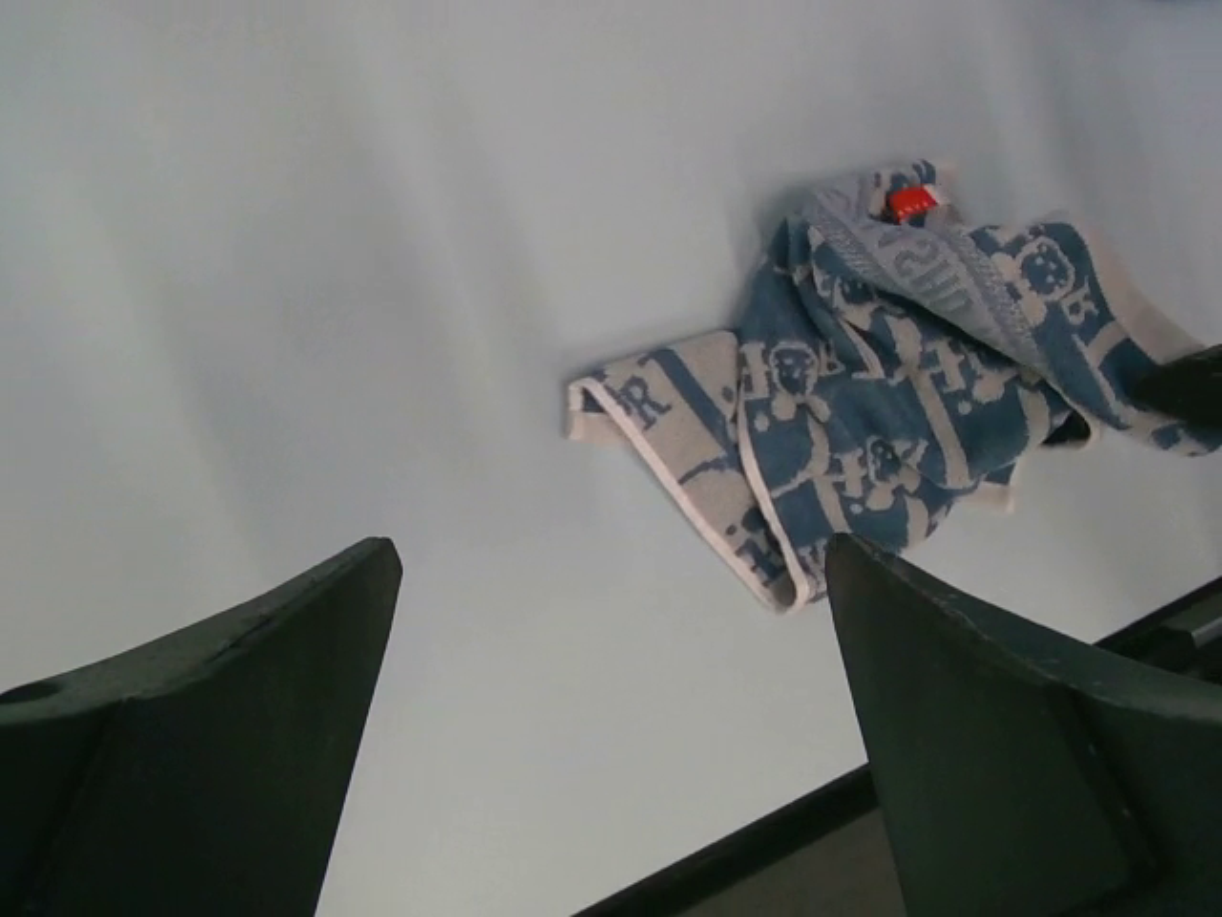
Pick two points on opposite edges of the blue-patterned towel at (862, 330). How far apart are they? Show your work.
Real span ~ 17.3 cm
Opposite edges: (810, 192), (936, 526)
Span in pixels = sqrt((936 - 810)**2 + (526 - 192)**2) = 357 px
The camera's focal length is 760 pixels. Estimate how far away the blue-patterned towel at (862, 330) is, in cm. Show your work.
Depth = focal length * real span / span in pixels = 760 * 17.3 / 357 = 36.8 cm
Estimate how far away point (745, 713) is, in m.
0.368
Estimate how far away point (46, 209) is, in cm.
28.0
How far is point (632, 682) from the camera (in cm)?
35.2
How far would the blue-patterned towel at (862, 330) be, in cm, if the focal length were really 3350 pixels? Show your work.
Depth = focal length * real span / span in pixels = 3350 * 17.3 / 357 = 162.3 cm
